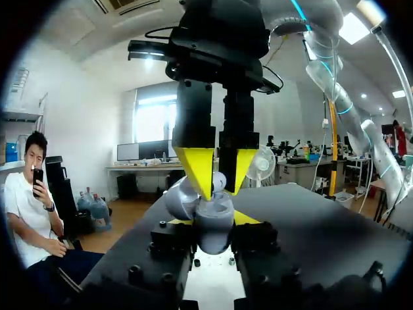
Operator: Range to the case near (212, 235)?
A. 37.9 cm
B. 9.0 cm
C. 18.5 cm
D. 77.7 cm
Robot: B.
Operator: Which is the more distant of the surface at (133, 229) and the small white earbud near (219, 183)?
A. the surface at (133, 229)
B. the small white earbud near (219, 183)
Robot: A.
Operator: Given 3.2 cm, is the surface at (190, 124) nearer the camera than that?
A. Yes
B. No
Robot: B.
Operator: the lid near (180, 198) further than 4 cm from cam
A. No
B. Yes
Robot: B.
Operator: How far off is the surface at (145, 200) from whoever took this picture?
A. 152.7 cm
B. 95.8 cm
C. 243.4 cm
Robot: C.
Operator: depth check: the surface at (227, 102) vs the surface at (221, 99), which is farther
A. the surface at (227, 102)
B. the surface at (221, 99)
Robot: B.
